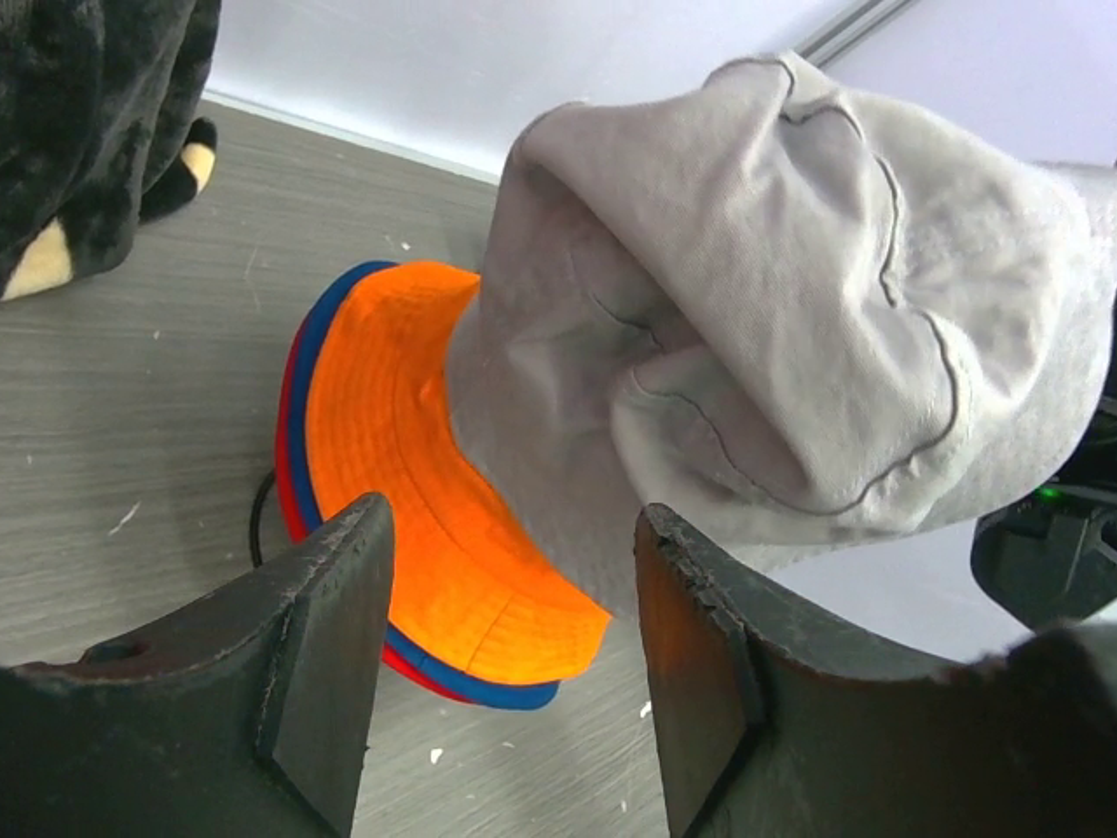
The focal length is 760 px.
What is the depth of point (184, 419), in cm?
45.9
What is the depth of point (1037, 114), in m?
0.71
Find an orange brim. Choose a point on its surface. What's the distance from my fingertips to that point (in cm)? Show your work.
Where the fingertips would meet: at (508, 514), depth ≈ 14.9 cm
Orange brim: at (487, 610), depth ≈ 35.0 cm
Ahead = object depth - fingertip depth = 35.0 - 14.9 = 20.1 cm
Right of the fingertips ≈ -1.3 cm
Down from the fingertips ≈ 6.9 cm
Total distance = √(ahead² + right² + down²) = √(20.1² + (-1.3)² + 6.9²) = 21.3 cm
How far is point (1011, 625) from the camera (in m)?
0.74
